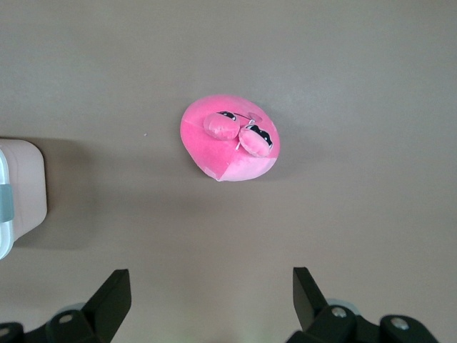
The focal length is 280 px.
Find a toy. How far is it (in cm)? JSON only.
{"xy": [229, 136], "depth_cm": 41.7}
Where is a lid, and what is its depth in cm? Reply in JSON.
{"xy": [7, 206], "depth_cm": 47.1}
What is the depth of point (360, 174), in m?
0.586
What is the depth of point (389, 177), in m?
0.585
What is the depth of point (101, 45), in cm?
55.7
